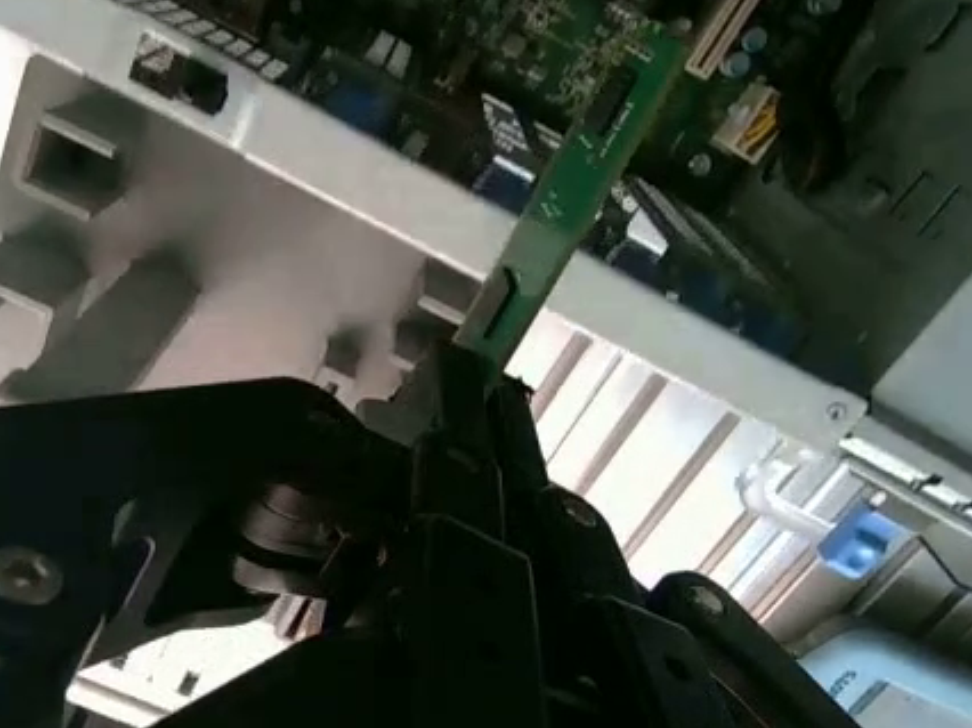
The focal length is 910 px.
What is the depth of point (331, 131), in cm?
18.7
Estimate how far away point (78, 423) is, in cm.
9.5
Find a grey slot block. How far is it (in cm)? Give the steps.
Pixel: (74, 163)
Edge pixels: (37, 129), (127, 173)
Size in the image = sqrt((127 - 37)**2 + (173 - 129)**2) = 100 px
Physical size ~ 3.8 cm
Depth = focal length * physical size / size in the image = 910 * 3.8 / 100 = 34.6 cm
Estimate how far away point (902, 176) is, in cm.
24.5
